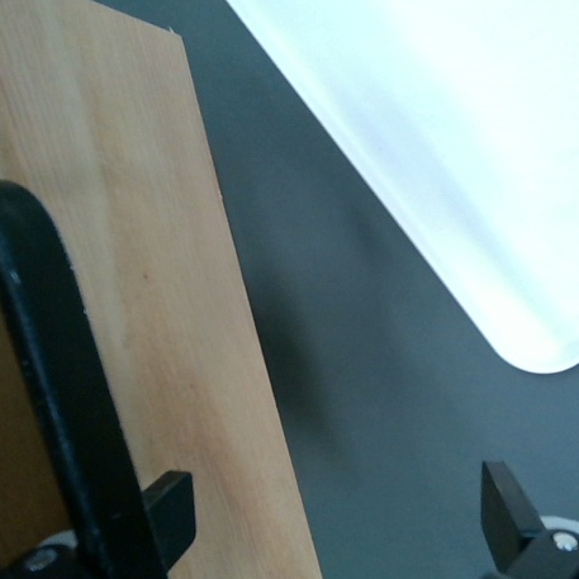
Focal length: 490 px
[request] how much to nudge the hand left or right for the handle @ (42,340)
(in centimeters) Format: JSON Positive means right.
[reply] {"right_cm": -4.6}
